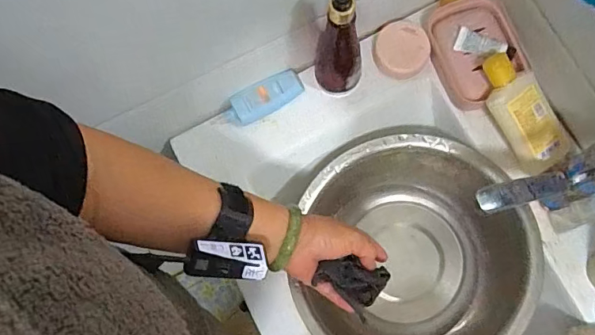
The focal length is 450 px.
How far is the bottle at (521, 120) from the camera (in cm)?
53.9
